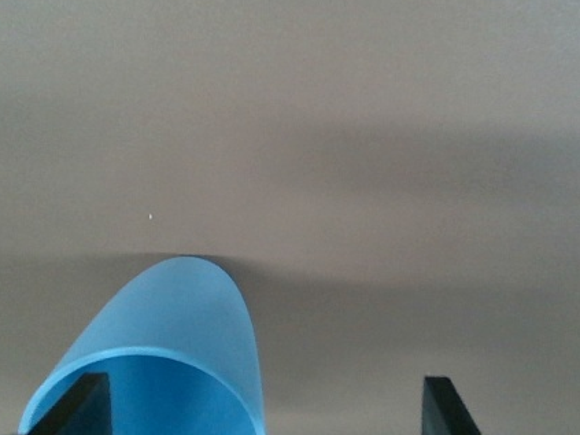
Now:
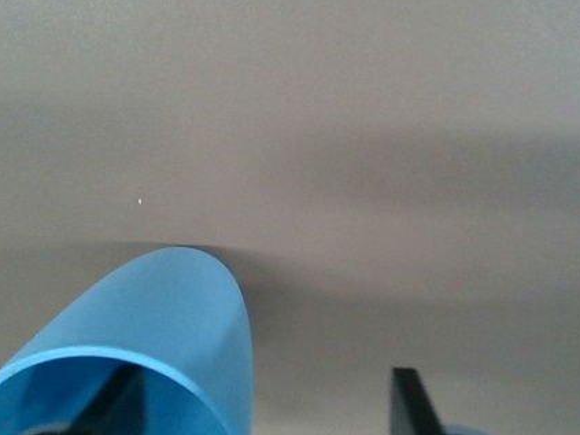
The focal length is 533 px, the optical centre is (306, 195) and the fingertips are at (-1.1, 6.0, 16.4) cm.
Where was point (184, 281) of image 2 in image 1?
[195, 287]
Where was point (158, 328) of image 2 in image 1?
[181, 328]
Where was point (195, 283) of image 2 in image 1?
[205, 288]
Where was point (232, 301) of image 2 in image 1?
[240, 304]
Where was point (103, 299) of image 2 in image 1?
[129, 306]
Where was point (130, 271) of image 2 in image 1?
[146, 280]
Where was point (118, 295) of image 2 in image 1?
[141, 302]
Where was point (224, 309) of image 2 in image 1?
[236, 312]
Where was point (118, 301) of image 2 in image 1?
[142, 307]
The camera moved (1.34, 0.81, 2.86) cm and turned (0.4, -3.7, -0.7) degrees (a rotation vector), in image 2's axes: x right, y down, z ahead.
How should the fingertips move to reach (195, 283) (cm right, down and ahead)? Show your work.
Same point in image 1: (205, 288)
Lens distortion: small
With the camera's turn undone = (205, 288) rotated by (-0.4, 3.7, 0.7) degrees = (239, 290)
Parallax in x = 239 - 195 = 44 px
Pixels from centre = 239 - 306 = -67 px
Depth = (focal length × move right - pixels from centre × move ahead) / parallax = (533 × 1.34 - (-67) × 2.86) / 44 = (714.22 - (-191.62)) / 44 = 905.84 / 44 = 20.6 cm
Right of the camera = (x - centre x) × depth / focal length = (195 - 306) × 20.6 / 533 = -4.3 cm
Down from the camera = (y - centre y) × depth / focal length = (283 - 195) × 20.6 / 533 = 3.4 cm
Offset = (right, down, depth) - fingertips = (-4.3, 3.4, 20.6) - (-1.1, 6.0, 16.4) = (-3.2, -2.6, 4.2) cm
If I closed now, would that point be between the fingertips? no
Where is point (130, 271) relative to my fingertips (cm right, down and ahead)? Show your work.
Same point in image 1: (146, 280)
Lens distortion: small
With the camera's turn undone = (146, 280) rotated by (-0.4, 3.7, 0.7) degrees = (182, 281)
Parallax in x = 182 - 130 = 52 px
Pixels from centre = 182 - 306 = -124 px
Depth = (focal length × move right - pixels from centre × move ahead) / parallax = (533 × 1.34 - (-124) × 2.86) / 52 = (714.22 - (-354.64)) / 52 = 1068.86 / 52 = 20.6 cm
Right of the camera = (x - centre x) × depth / focal length = (130 - 306) × 20.6 / 533 = -6.8 cm
Down from the camera = (y - centre y) × depth / focal length = (271 - 195) × 20.6 / 533 = 2.9 cm
Offset = (right, down, depth) - fingertips = (-6.8, 2.9, 20.6) - (-1.1, 6.0, 16.4) = (-5.7, -3.1, 4.2) cm
If I closed now, would that point be between the fingertips? no
